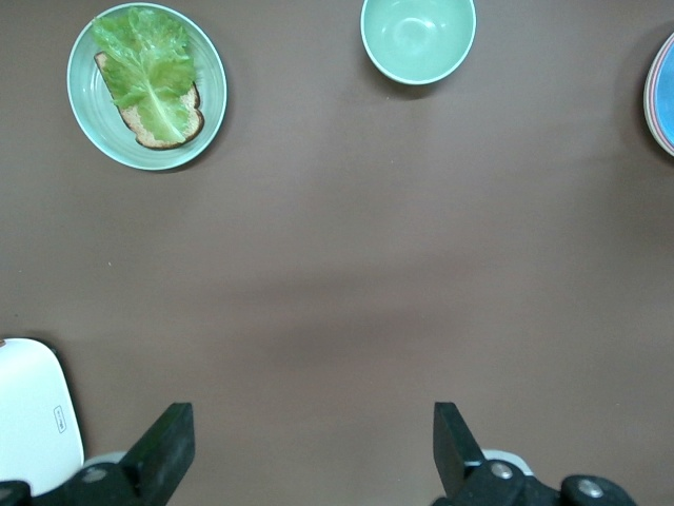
Q: What is the depth value of the surface at (x=100, y=380) (m)? Roughly is fine.
A: Estimated at 0.60 metres.
Q: What's the depth to the surface at (x=269, y=314) (m)? Roughly is fine.
A: It's roughly 0.58 metres from the lens.
Q: How far is the surface at (x=546, y=20) from where the picture was taken (m)? Roughly is fine.
A: Estimated at 0.52 metres.
